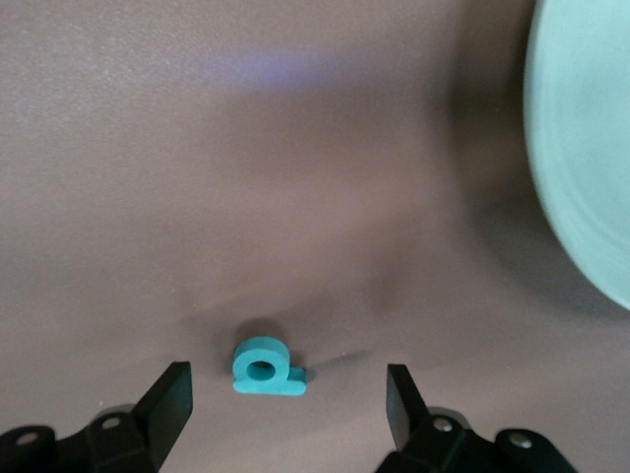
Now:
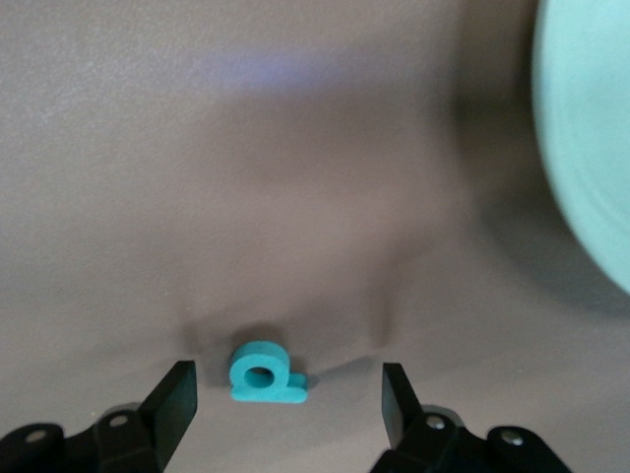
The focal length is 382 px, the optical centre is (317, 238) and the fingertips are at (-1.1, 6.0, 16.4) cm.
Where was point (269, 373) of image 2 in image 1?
[270, 366]
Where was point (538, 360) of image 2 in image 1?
[526, 357]
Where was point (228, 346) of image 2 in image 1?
[231, 340]
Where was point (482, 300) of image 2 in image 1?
[473, 298]
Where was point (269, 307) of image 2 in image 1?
[271, 304]
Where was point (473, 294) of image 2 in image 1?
[465, 292]
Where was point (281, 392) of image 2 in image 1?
[281, 385]
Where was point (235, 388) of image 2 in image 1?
[238, 381]
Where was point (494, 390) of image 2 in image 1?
[484, 385]
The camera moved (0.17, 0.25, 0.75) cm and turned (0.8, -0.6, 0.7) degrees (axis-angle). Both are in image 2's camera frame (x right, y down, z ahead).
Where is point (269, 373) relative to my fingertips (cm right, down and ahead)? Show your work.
Match in image 1: (270, 366)
Lens distortion: small
With the camera's turn undone = (270, 366) rotated by (-0.8, 0.6, -0.7) degrees = (275, 372)
Shift in x = 275 - 269 = 6 px, too small to triangulate
Depth: about 15.7 cm
Right of the camera = (x - centre x) * depth / focal length = (269 - 317) * 15.7 / 382 = -2.0 cm
Down from the camera = (y - centre y) * depth / focal length = (373 - 238) * 15.7 / 382 = 5.5 cm
Offset = (right, down, depth) - fingertips = (-2.0, 5.5, 15.7) - (-1.1, 6.0, 16.4) = (-0.9, -0.5, -0.7) cm
Would closing now pinch that exact spot? yes
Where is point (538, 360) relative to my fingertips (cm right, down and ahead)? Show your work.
Match in image 1: (526, 357)
Lens distortion: small
With the camera's turn undone = (526, 357) rotated by (-0.8, 0.6, -0.7) degrees = (534, 361)
Shift in x = 534 - 538 = -4 px, too small to triangulate
Depth: about 16.1 cm
Right of the camera = (x - centre x) * depth / focal length = (538 - 317) * 16.1 / 382 = 9.3 cm
Down from the camera = (y - centre y) * depth / focal length = (360 - 238) * 16.1 / 382 = 5.1 cm
Offset = (right, down, depth) - fingertips = (9.3, 5.1, 16.1) - (-1.1, 6.0, 16.4) = (10.4, -0.9, -0.3) cm
Would closing now pinch that exact spot? no
